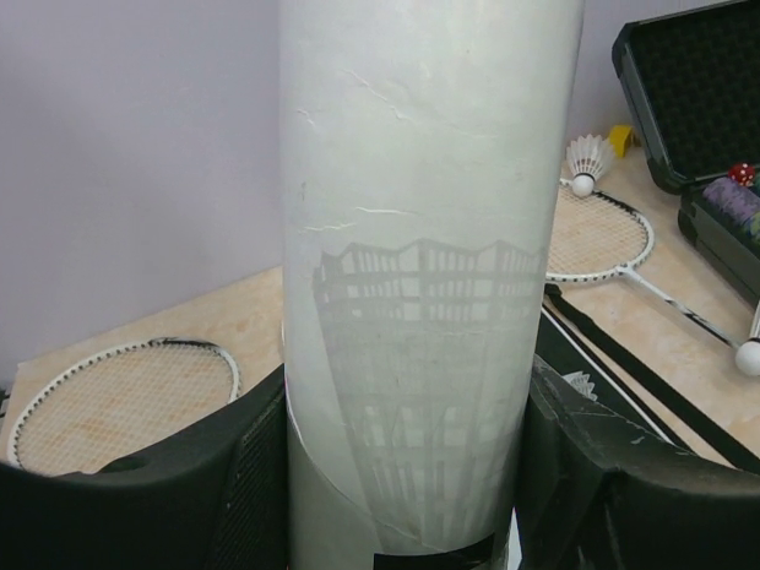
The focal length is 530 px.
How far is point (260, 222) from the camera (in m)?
0.644
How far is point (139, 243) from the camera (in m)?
0.600
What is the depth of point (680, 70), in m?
0.605
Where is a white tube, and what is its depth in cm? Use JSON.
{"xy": [428, 82], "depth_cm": 7.8}
